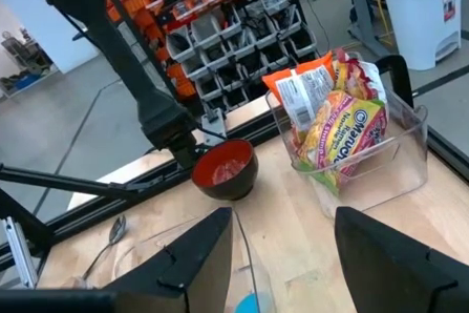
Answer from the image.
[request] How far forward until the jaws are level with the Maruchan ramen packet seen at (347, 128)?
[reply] Something like 36.1 centimetres.
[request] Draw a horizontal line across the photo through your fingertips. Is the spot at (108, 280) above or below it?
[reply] In the photo, the spot at (108, 280) is below the fingertips.
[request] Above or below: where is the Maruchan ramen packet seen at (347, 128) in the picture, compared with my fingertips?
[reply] The Maruchan ramen packet seen at (347, 128) appears above the fingertips in the picture.
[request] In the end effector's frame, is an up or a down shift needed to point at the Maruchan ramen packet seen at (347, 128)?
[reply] Move the gripper down.
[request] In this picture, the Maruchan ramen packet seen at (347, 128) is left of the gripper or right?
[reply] Confirmed: right.
